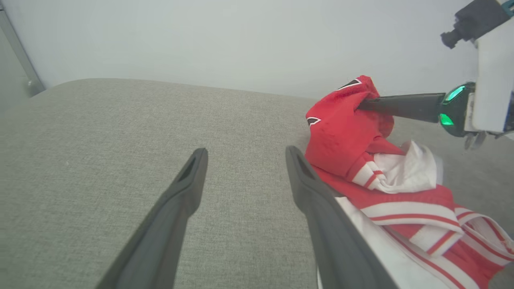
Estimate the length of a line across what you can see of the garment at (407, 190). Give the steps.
Actual span: about 7.6 cm
Edges: (372, 221), (436, 165)
Apparent span = sqrt((436 - 372)^2 + (221 - 165)^2) = 85 px
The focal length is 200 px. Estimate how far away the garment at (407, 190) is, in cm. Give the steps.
Depth = focal length * actual span / apparent span = 200 * 7.6 / 85 = 17.9 cm
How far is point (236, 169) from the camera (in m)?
0.231
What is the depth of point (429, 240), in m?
0.149
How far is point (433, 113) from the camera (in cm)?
17.3
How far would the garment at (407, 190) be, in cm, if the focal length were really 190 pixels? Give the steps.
Depth = focal length * actual span / apparent span = 190 * 7.6 / 85 = 17.0 cm
